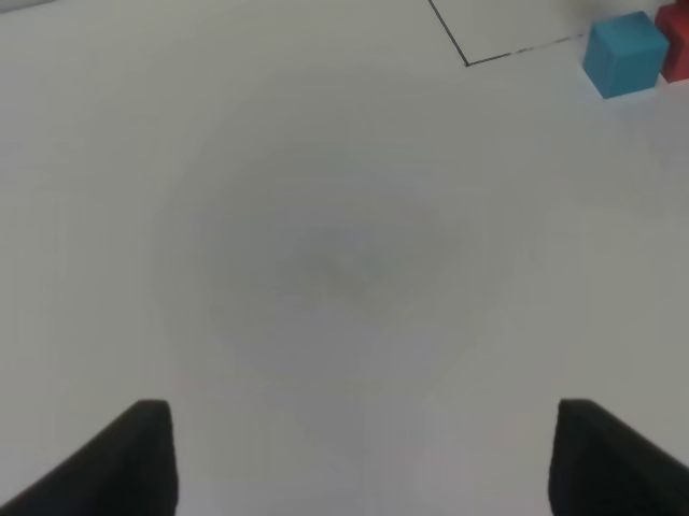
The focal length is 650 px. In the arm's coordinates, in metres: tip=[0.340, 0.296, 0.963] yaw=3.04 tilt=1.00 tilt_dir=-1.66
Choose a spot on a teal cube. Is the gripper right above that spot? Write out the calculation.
Teal cube: pixel (624, 55)
Spot straight below the gripper: below the picture
Gap right in the picture ≈ 0.171 m
Gap up in the picture ≈ 0.301 m
Picture right, in the arm's axes = (cos(yaw), sin(yaw)) = (cos(3.04), sin(3.04)) = (-0.995, 0.101)
Picture up, in the arm's axes = (-sin(yaw), cos(yaw)) = (-0.101, -0.995)
Move = gap right · picture right + gap up · picture up = 0.171 · (-0.995, 0.101) + 0.301 · (-0.101, -0.995) = (-0.201, -0.282) m
Goal = tip + move = (0.340, 0.296) + (-0.201, -0.282) = (0.139, 0.014) m
Length of the move = √((-0.201)² + (-0.282)²) = 0.346 m
Lined up (within 0.02 m)? 0.346 ≥ 0.02, so no
